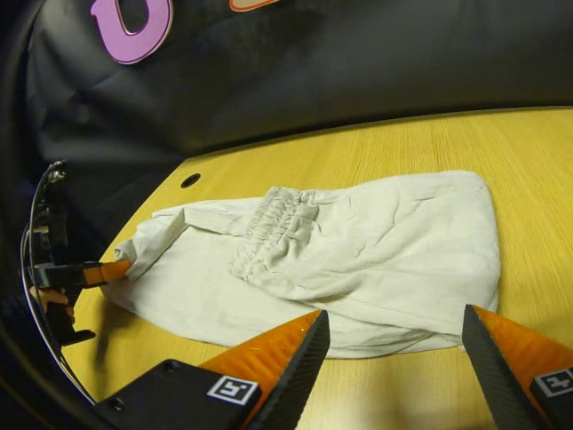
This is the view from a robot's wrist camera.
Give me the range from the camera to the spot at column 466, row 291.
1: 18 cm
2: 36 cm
1
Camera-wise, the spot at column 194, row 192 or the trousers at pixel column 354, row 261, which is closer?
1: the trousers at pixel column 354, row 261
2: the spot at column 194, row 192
1
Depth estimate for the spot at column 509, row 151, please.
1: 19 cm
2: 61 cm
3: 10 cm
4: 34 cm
4
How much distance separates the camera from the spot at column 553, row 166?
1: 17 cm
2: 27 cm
2
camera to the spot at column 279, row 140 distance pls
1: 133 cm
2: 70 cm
2
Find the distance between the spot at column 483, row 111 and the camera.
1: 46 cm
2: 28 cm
1
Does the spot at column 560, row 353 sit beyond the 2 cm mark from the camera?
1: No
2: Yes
2
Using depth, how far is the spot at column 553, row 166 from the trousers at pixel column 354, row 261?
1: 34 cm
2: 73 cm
1
